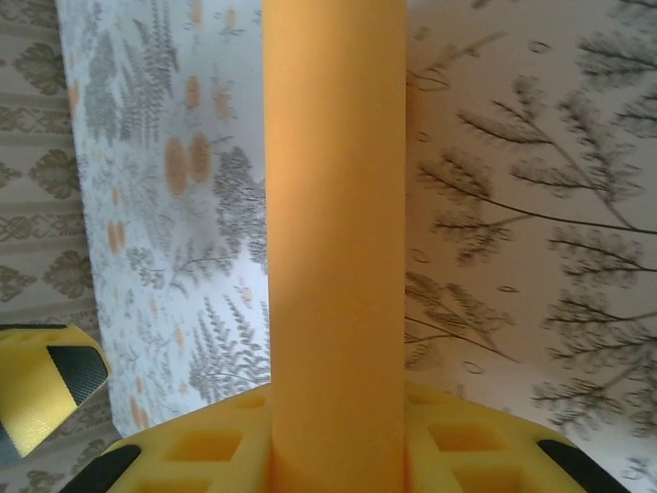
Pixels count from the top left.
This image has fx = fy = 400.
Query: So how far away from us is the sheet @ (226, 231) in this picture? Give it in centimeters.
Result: 22.9 cm from the camera.
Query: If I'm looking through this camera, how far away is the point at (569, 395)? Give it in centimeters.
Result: It's about 9.9 cm away.
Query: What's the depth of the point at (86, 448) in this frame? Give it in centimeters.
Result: Around 58.4 cm.
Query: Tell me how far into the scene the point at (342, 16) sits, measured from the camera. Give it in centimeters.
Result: Roughly 6.1 cm from the viewpoint.
